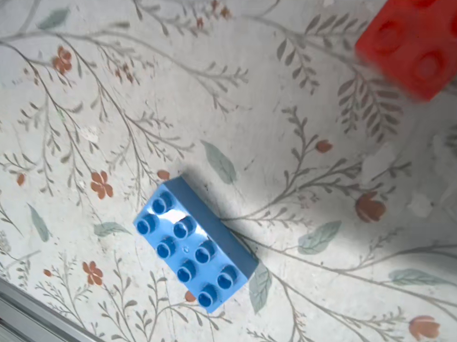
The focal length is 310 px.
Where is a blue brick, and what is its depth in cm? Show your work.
Location: (211, 262)
Opposite edges: (151, 197), (236, 291)
Apparent size = √((236 − 151)² + (291 − 197)²) = 127 px
Actual size ≈ 6.1 cm
Depth = focal length × actual size ÷ apparent size = 310 × 6.1 ÷ 127 = 14.9 cm
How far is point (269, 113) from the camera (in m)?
0.147
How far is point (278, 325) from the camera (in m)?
0.171
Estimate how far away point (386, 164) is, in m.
0.132
